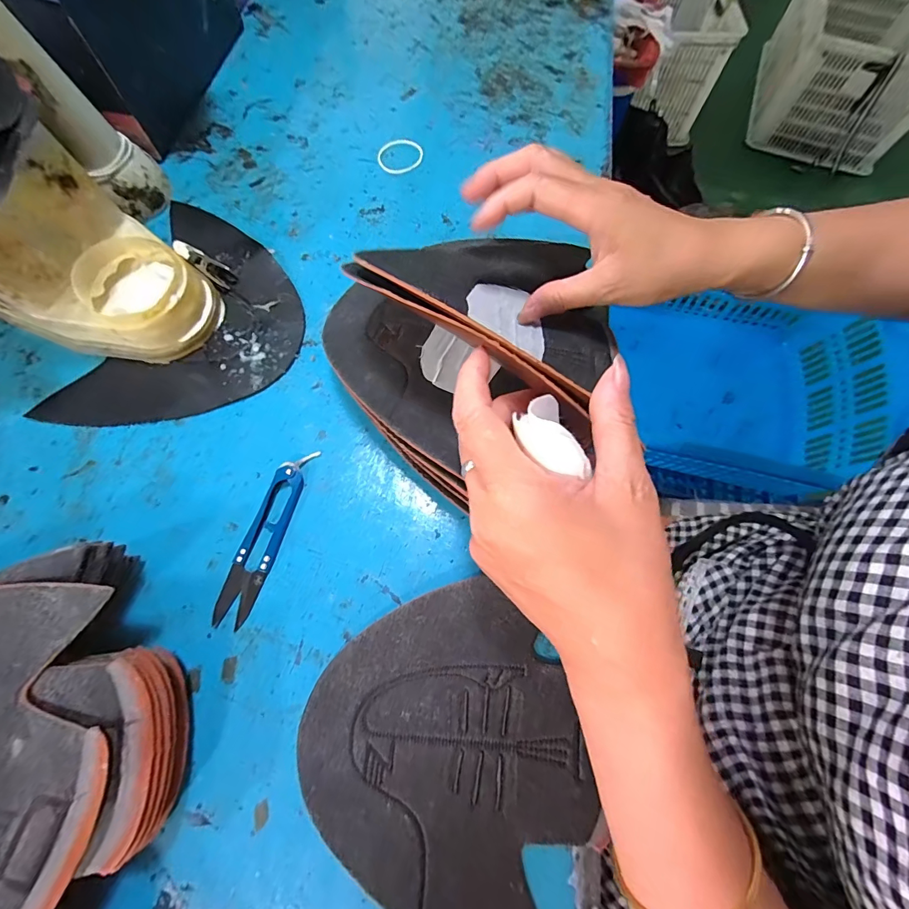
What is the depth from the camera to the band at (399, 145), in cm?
38.2
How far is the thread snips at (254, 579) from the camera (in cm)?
27.6
